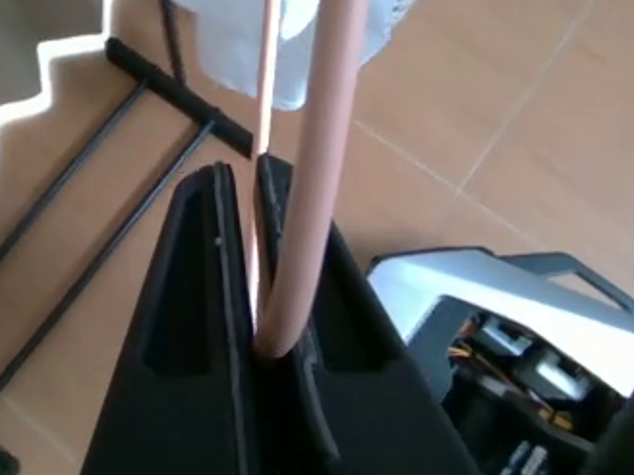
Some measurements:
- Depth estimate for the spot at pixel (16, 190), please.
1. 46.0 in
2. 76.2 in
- 1
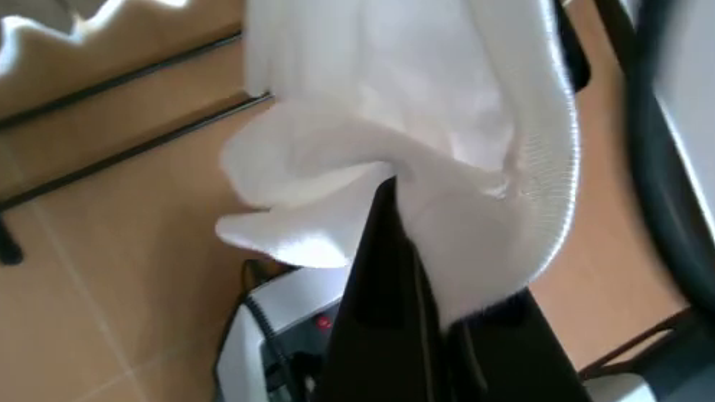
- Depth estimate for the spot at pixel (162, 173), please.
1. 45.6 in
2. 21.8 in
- 1
